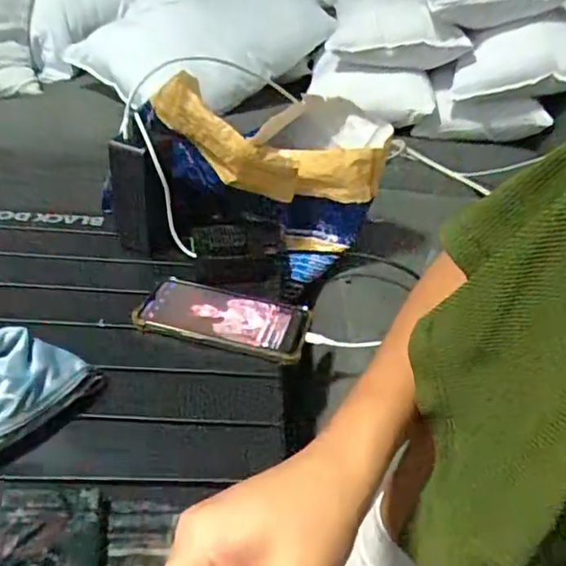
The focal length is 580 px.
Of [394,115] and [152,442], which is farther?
[394,115]

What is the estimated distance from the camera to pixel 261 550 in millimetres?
228

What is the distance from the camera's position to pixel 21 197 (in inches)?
42.03

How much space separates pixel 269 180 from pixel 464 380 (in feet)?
1.50

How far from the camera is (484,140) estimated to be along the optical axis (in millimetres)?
1236

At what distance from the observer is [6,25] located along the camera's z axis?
3.953 ft

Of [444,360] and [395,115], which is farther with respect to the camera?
[395,115]

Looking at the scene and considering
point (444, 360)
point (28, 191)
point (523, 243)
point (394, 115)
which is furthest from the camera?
point (394, 115)

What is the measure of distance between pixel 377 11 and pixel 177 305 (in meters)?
0.84

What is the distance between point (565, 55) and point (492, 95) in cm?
14.4

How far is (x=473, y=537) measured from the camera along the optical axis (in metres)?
0.27

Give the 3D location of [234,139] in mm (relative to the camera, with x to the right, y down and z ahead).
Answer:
(-53, -158, 638)

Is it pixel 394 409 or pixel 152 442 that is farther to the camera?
pixel 152 442

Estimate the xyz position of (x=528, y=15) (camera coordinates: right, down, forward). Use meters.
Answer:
(0.448, -0.489, 1.063)

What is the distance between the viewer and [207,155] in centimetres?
68.1

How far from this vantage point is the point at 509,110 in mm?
1163

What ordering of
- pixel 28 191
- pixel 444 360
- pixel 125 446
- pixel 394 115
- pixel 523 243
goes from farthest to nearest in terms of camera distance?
1. pixel 394 115
2. pixel 28 191
3. pixel 125 446
4. pixel 444 360
5. pixel 523 243

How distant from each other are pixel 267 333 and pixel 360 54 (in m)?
0.79

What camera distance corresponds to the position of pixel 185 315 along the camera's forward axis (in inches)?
22.68

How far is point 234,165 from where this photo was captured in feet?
2.16

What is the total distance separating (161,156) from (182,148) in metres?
0.03

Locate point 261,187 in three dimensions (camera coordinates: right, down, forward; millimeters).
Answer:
(-26, -114, 692)

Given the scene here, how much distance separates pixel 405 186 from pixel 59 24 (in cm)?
91.1
